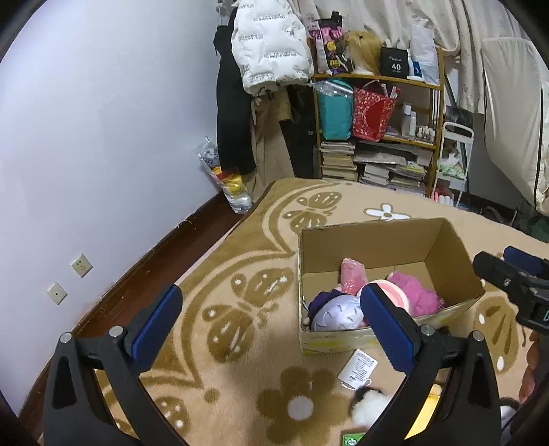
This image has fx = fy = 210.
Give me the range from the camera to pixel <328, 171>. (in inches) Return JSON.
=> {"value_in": 46.3}
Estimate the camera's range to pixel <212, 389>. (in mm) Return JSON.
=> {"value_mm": 214}
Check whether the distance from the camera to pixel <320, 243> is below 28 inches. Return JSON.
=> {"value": true}
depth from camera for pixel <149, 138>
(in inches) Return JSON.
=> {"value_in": 33.6}
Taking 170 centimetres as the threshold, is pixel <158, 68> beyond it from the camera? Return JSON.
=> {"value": false}
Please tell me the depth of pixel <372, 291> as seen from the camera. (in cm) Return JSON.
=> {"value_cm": 9.6}
